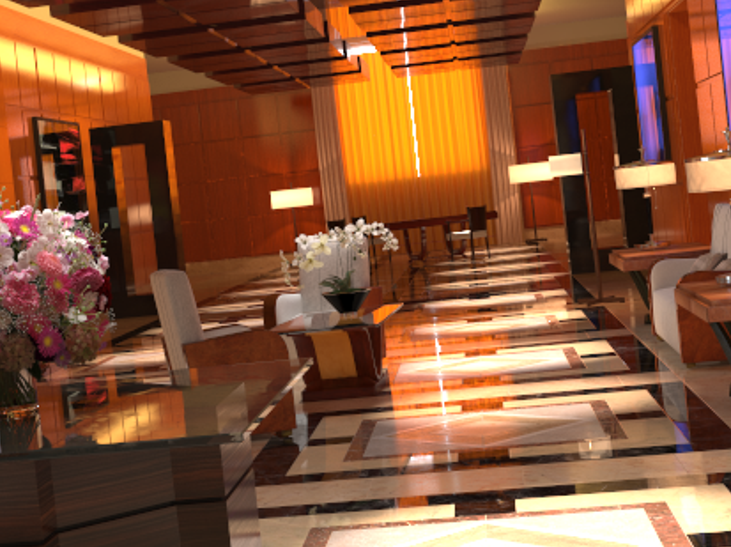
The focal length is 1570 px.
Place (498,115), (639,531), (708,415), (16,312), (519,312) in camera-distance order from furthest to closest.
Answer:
(498,115) > (519,312) > (708,415) > (639,531) > (16,312)

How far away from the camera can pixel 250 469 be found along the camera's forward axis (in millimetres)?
4709

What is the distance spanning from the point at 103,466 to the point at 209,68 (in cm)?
1836

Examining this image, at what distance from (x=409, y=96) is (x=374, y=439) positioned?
925 inches

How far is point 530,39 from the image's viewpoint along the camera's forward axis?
102ft

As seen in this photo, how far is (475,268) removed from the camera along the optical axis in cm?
2351

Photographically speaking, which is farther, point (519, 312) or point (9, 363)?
point (519, 312)

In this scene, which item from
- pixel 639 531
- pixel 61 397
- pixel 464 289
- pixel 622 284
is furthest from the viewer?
pixel 464 289

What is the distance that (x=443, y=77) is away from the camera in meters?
31.2

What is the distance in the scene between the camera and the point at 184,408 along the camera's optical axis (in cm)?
423

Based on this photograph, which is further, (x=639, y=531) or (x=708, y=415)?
(x=708, y=415)

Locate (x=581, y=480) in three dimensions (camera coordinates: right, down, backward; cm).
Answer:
(88, 85, -659)

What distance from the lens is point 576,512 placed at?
599cm

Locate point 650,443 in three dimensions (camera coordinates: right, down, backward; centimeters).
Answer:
(129, 77, -731)

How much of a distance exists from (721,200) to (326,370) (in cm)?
410

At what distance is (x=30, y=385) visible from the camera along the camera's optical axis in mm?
4514

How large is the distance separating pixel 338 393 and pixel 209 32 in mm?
8641

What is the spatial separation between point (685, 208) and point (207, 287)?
12455 mm

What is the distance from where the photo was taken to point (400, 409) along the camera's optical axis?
30.2ft

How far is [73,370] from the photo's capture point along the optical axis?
13.6 m

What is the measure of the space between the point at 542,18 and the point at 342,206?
5.38 m

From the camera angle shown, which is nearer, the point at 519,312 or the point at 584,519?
the point at 584,519

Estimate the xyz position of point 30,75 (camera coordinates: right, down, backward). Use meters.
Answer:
(-3.94, -2.34, -18.20)
